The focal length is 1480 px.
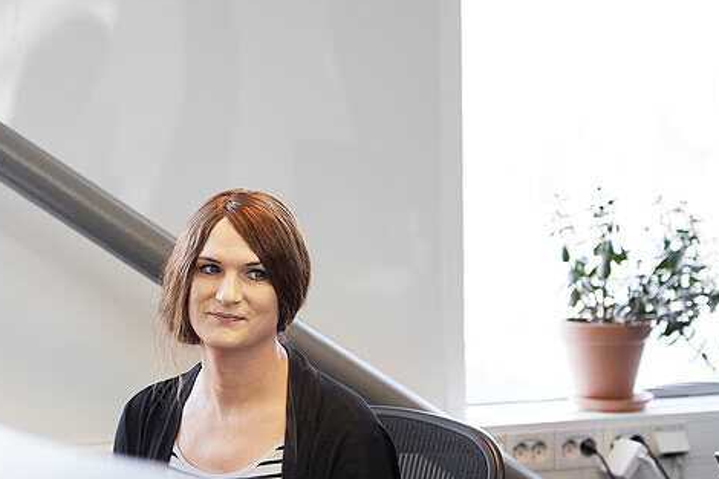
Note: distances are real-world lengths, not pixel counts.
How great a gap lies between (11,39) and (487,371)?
4.71 feet

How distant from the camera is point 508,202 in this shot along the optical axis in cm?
375

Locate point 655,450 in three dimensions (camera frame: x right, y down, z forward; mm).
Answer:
(678, 489, 3508)

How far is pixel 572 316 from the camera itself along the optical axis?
11.9 ft

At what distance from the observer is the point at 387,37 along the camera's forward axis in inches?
133

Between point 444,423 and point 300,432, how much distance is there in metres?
0.29

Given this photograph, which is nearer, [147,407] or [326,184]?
[147,407]

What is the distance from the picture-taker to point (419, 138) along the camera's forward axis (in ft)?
11.2

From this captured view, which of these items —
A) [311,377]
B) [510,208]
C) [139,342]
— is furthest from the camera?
[510,208]

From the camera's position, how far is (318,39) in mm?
3320

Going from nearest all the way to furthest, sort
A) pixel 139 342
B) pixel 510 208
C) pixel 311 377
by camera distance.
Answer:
pixel 311 377 < pixel 139 342 < pixel 510 208

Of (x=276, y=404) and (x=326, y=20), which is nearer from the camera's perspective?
(x=276, y=404)

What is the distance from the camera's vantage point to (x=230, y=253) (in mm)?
2488

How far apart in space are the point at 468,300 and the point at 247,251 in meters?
1.31

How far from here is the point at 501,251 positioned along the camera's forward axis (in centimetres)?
373

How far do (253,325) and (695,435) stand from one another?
1.51m

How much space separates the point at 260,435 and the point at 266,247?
32cm

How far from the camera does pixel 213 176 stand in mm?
3214

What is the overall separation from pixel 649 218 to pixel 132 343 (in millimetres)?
1434

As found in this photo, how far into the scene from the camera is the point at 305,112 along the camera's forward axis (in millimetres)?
3301

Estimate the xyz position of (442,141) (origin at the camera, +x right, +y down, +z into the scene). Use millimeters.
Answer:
(186, -221, 3431)

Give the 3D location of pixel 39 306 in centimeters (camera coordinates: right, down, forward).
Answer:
(-67, 14, 306)
